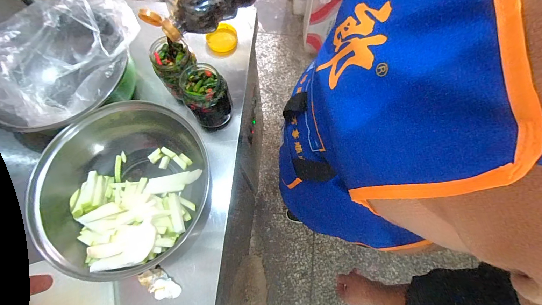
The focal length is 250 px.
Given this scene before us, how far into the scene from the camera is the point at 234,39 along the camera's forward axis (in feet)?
1.862

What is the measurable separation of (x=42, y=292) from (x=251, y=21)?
646 millimetres

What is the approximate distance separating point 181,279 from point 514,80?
478 millimetres

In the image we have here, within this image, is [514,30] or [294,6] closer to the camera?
[514,30]

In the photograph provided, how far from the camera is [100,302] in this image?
1.319 feet

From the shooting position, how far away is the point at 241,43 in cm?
57.1

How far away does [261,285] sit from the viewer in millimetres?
1136

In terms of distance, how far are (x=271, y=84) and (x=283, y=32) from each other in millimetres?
406

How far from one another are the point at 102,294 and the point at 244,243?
2.673 feet

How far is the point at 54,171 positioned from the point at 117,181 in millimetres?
119

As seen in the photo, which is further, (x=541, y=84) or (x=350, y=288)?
(x=350, y=288)

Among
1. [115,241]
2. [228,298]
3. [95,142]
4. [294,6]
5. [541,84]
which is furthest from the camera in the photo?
[294,6]

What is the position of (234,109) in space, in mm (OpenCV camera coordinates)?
(-76, -90, 522)

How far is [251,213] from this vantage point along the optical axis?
123.1 cm

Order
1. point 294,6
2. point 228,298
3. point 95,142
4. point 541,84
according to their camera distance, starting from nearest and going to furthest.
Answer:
point 541,84 < point 95,142 < point 228,298 < point 294,6

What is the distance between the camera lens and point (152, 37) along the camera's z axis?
553 mm

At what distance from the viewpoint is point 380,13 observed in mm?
190

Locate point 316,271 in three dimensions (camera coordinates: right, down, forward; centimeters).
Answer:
(20.9, 55.2, 115.2)

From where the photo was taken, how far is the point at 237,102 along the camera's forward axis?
1.724 feet

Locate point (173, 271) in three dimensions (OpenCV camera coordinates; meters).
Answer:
(-0.168, 0.206, 0.429)

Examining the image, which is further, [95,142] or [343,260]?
[343,260]

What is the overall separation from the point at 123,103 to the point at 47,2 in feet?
0.825

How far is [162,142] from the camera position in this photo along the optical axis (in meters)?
0.476
